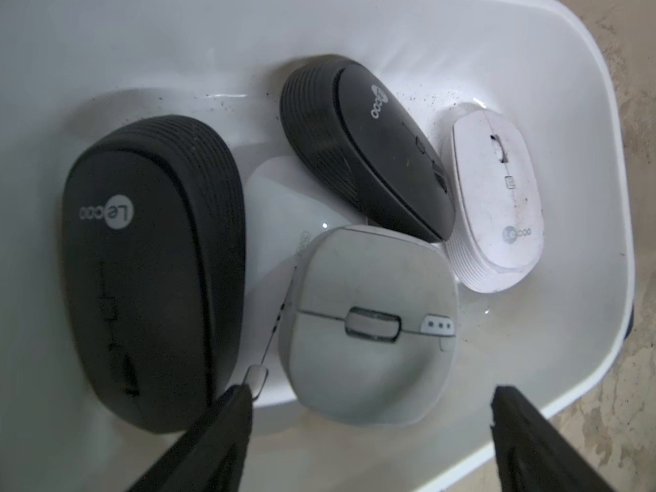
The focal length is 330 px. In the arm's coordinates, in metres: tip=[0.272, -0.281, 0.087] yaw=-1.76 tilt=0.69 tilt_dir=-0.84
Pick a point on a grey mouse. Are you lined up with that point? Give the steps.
Grey mouse: pixel (369, 323)
Where the gripper would land if lowered vertically: (368, 394)
Gap right in the picture ~ 0.000 m
Gap up in the picture ~ 0.020 m
Picture right, in the arm's axes = (cos(yaw), sin(yaw)) = (cos(-1.76), sin(-1.76)) = (-0.188, -0.982)
Picture up, in the arm's axes = (-sin(yaw), cos(yaw)) = (0.982, -0.188)
Move = gap right * picture right + gap up * picture up = 0.000 * (-0.188, -0.982) + 0.020 * (0.982, -0.188) = (0.020, -0.004) m
New position = tip + move = (0.272, -0.281) + (0.020, -0.004) = (0.292, -0.285) m
Length of the move = sqrt(0.020**2 + (-0.004)**2) = 0.02040 m
Lined up (within 0.02 m)? 0.02040 >= 0.02, so no
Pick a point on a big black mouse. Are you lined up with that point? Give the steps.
Big black mouse: pixel (151, 263)
Where the gripper would land if lowered vertically: (368, 394)
Gap right in the picture ~ -0.058 m
Gap up in the picture ~ 0.039 m
Picture right, in the arm's axes = (cos(yaw), sin(yaw)) = (cos(-1.76), sin(-1.76)) = (-0.188, -0.982)
Picture up, in the arm's axes = (-sin(yaw), cos(yaw)) = (0.982, -0.188)
Move = gap right * picture right + gap up * picture up = -0.058 * (-0.188, -0.982) + 0.039 * (0.982, -0.188) = (0.049, 0.050) m
New position = tip + move = (0.272, -0.281) + (0.049, 0.050) = (0.321, -0.231) m
Length of the move = sqrt(0.049**2 + 0.050**2) = 0.070 m
Lined up (within 0.02 m)? 0.070 >= 0.02, so no
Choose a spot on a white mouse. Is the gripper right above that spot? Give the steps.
White mouse: pixel (495, 200)
Where the gripper would land if lowered vertically: (368, 394)
Gap right in the picture ~ 0.091 m
Gap up in the picture ~ 0.064 m
Picture right, in the arm's axes = (cos(yaw), sin(yaw)) = (cos(-1.76), sin(-1.76)) = (-0.188, -0.982)
Picture up, in the arm's axes = (-sin(yaw), cos(yaw)) = (0.982, -0.188)
Move = gap right * picture right + gap up * picture up = 0.091 * (-0.188, -0.982) + 0.064 * (0.982, -0.188) = (0.046, -0.101) m
New position = tip + move = (0.272, -0.281) + (0.046, -0.101) = (0.318, -0.382) m
Length of the move = sqrt(0.046**2 + (-0.101)**2) = 0.111 m
Lined up (within 0.02 m)? 0.111 >= 0.02, so no
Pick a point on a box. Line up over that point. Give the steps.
Box: pixel (126, 9)
Where the gripper would land if lowered vertically: (368, 394)
Gap right in the picture ~ -0.065 m
Gap up in the picture ~ 0.103 m
Picture right, in the arm's axes = (cos(yaw), sin(yaw)) = (cos(-1.76), sin(-1.76)) = (-0.188, -0.982)
Picture up, in the arm's axes = (-sin(yaw), cos(yaw)) = (0.982, -0.188)
Move = gap right * picture right + gap up * picture up = -0.065 * (-0.188, -0.982) + 0.103 * (0.982, -0.188) = (0.113, 0.044) m
New position = tip + move = (0.272, -0.281) + (0.113, 0.044) = (0.385, -0.237) m
Length of the move = sqrt(0.113**2 + 0.044**2) = 0.121 m
Lined up before moving (within 0.02 m)? 0.121 >= 0.02, so no
